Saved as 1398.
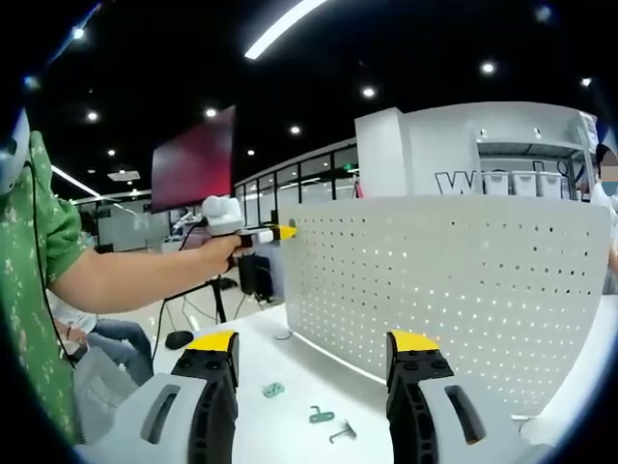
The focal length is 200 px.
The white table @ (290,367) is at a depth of 0.4 meters.
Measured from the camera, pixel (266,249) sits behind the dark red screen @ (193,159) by 2.1 meters.
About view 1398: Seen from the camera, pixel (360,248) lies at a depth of 0.4 meters.
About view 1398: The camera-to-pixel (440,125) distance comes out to 2.0 meters.
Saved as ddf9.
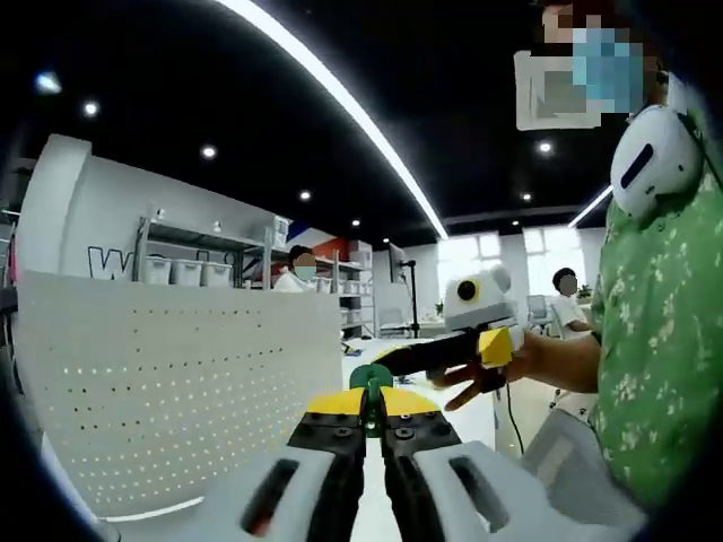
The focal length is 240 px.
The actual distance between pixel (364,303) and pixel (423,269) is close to 1.9 meters.
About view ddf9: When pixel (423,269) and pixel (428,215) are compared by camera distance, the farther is pixel (423,269).
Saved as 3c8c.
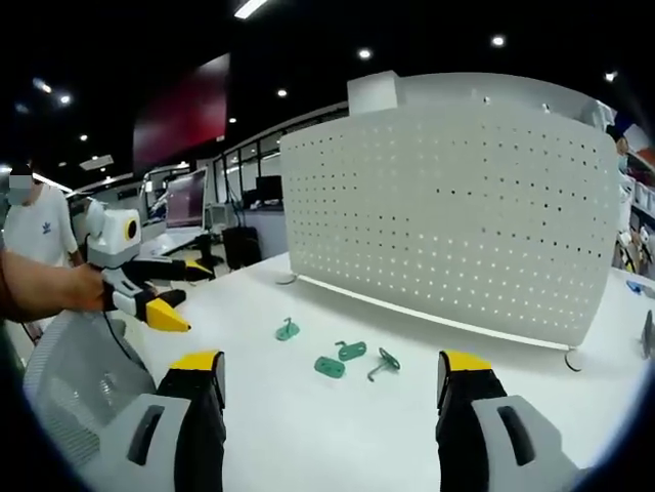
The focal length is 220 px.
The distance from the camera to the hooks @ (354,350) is 0.3 meters.
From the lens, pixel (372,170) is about 0.4 meters away.
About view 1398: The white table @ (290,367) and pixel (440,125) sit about 3.0 meters from each other.
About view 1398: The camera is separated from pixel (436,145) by 2.1 meters.
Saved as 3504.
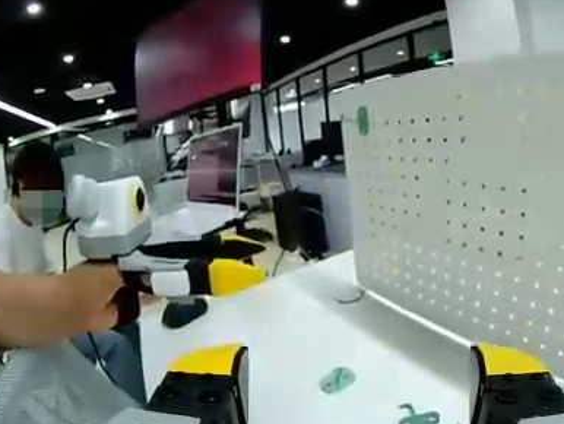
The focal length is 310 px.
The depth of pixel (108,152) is 5.2 meters.
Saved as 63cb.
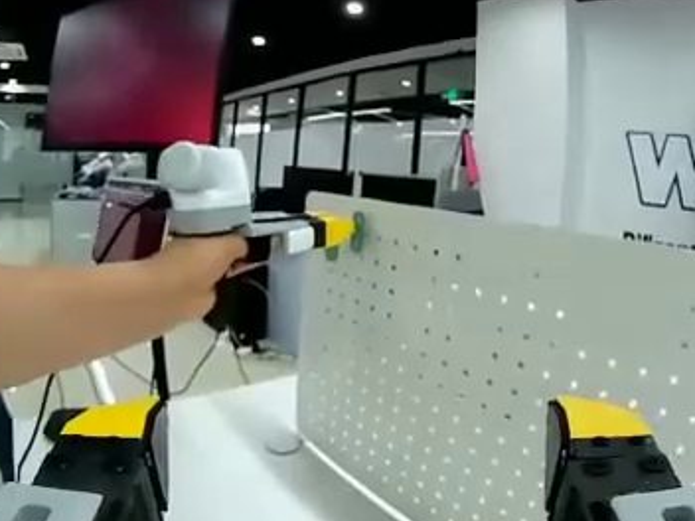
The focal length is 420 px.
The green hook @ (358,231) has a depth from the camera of 0.5 meters.
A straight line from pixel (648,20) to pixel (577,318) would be 2.8 meters long.
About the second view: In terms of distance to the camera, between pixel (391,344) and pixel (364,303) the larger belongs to pixel (364,303).
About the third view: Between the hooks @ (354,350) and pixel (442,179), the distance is 0.3 meters.
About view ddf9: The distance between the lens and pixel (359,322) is 4.6 meters.
